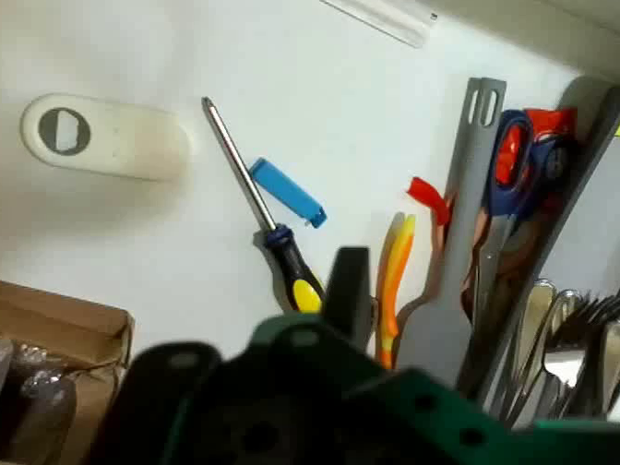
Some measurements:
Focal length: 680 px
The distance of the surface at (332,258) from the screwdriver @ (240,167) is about 9.7 cm.
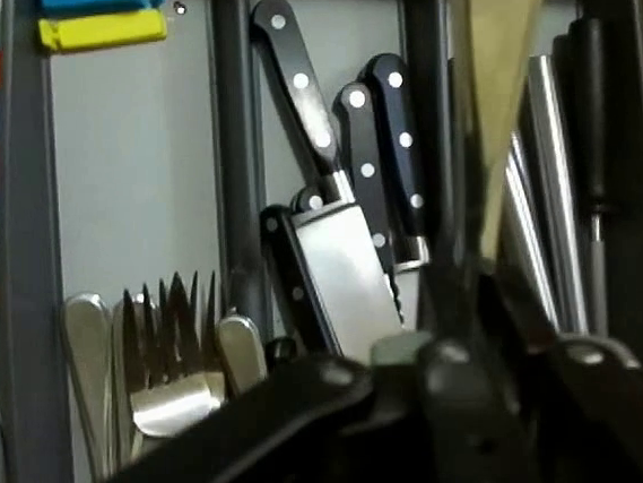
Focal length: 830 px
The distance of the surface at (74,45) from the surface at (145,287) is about 13.1 cm.
